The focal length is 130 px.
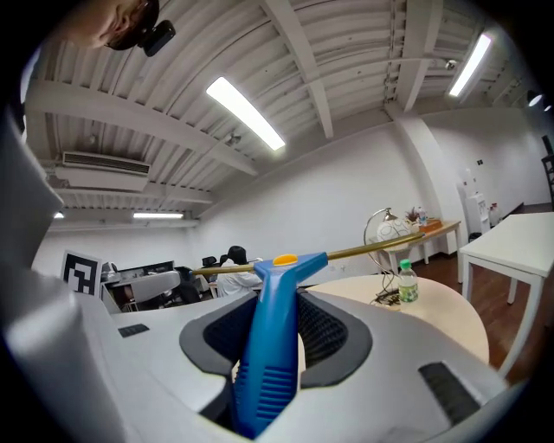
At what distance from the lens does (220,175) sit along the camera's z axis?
2.942 metres

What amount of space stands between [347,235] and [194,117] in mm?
3087

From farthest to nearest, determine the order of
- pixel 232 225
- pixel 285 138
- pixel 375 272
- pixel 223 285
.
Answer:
1. pixel 232 225
2. pixel 285 138
3. pixel 375 272
4. pixel 223 285

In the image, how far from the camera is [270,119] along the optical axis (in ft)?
5.987

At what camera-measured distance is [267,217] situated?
2.908 metres

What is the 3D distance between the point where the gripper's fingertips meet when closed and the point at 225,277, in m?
1.444

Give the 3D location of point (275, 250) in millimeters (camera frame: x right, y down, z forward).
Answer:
(-62, 636, 2864)

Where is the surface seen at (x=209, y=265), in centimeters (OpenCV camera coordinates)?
(-144.9, 91.5, 250.6)

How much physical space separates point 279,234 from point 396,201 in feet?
7.809

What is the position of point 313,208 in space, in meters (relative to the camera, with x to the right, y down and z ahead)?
(0.684, -0.270, 2.475)

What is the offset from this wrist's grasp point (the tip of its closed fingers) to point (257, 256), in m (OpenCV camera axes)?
(-0.500, 0.783, 2.969)

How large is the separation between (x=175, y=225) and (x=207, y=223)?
41.44 inches

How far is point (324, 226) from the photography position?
2404 mm

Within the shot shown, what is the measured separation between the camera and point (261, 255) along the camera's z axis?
9.917 feet

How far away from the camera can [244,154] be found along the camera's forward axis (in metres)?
2.503

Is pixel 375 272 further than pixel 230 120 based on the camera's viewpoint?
Yes

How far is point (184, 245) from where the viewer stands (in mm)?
4081

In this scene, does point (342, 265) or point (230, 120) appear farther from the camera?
point (342, 265)

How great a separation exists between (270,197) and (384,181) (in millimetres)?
2288

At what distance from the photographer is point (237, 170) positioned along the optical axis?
301.6cm

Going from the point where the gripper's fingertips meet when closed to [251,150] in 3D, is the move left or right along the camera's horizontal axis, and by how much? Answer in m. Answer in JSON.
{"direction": "left", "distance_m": 0.549}

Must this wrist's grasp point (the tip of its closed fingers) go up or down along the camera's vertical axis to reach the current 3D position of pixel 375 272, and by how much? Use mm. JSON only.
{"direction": "down", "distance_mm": 893}

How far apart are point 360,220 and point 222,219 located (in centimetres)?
334.4

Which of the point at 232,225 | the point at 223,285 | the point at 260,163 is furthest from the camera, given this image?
the point at 232,225

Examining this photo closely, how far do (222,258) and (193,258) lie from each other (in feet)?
9.616

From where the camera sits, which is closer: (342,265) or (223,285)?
(223,285)

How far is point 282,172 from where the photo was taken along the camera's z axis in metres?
2.708
